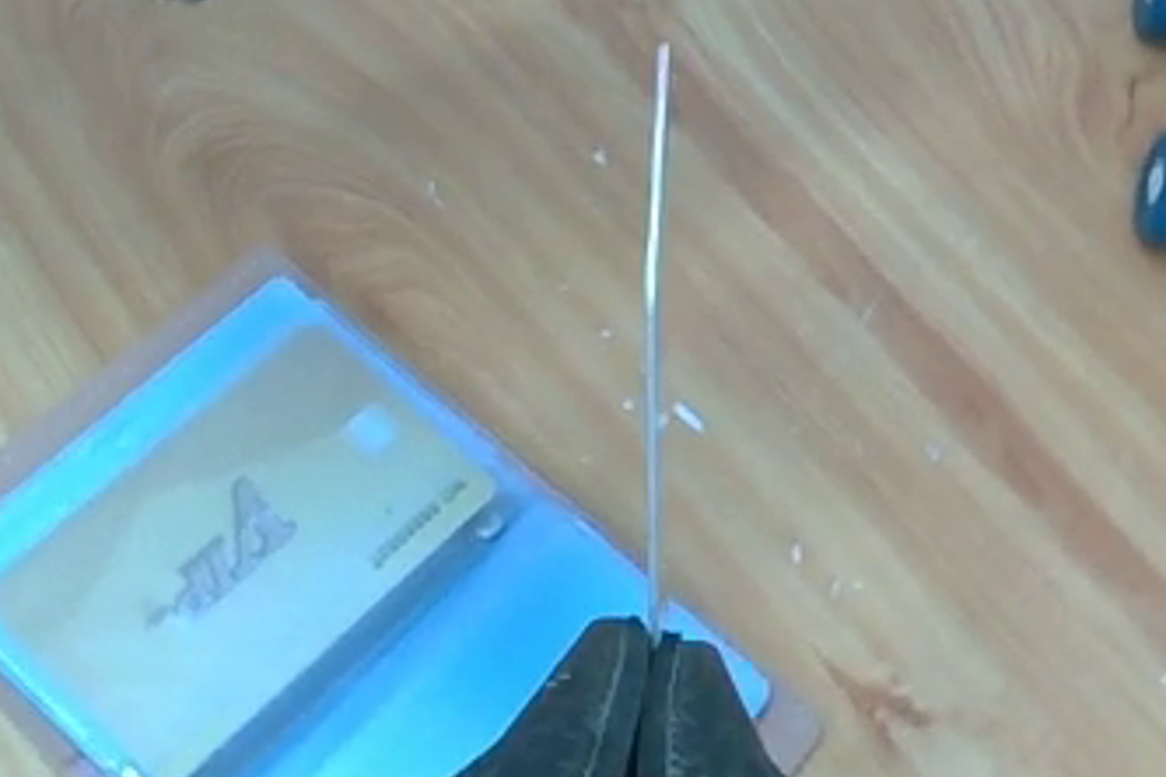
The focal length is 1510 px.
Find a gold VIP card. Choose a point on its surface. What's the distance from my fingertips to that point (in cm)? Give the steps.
Where the fingertips would meet: at (649, 667), depth ≈ 14.9 cm
Gold VIP card: at (257, 537), depth ≈ 29.1 cm
Ahead = object depth − fingertip depth = 29.1 − 14.9 = 14.2 cm
Right of the fingertips ≈ -8.2 cm
Down from the fingertips ≈ -0.8 cm
Straight-line distance = √(ahead² + right² + down²) = √(14.2² + (-8.2)² + (-0.8)²) = 16.4 cm
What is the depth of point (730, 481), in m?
0.320
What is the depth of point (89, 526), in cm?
28.7
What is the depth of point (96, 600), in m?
0.281
